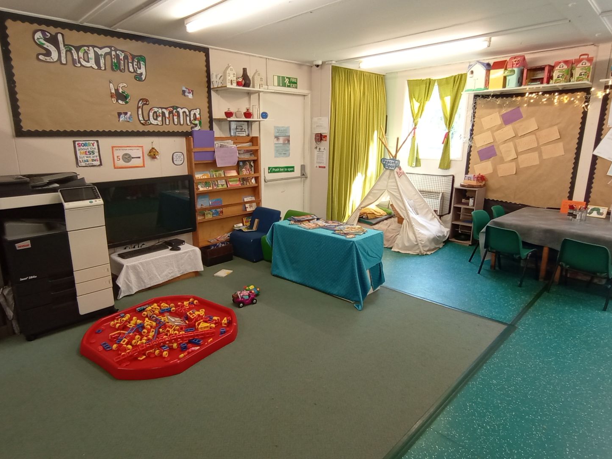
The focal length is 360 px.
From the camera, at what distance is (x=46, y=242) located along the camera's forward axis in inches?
116

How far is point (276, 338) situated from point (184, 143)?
2.79 meters

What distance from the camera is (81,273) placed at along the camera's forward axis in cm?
316

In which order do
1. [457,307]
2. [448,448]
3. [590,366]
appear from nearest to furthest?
[448,448], [590,366], [457,307]

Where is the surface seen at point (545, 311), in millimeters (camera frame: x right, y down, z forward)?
(2397, 820, 3749)

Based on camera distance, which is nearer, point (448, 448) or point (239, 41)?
point (448, 448)

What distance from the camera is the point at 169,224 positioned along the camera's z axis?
437cm

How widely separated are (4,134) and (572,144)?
6.58 meters

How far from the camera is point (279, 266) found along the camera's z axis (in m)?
4.46

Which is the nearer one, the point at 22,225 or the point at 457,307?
the point at 22,225

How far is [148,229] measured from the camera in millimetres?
4208

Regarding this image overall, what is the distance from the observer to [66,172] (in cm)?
358

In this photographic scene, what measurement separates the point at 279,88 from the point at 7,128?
3.40 m

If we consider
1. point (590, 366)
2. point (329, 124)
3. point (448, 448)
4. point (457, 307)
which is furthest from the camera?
point (329, 124)

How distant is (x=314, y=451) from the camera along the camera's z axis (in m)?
2.04

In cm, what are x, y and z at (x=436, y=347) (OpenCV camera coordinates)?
(107, 98, 306)

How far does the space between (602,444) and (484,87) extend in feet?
15.0

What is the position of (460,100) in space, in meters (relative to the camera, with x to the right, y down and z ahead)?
(2.45, -2.06, 5.91)

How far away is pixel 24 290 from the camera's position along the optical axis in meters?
2.91

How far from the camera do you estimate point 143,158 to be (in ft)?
13.8

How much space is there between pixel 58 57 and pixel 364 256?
3572mm

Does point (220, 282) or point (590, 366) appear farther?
point (220, 282)

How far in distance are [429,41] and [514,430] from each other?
407 cm
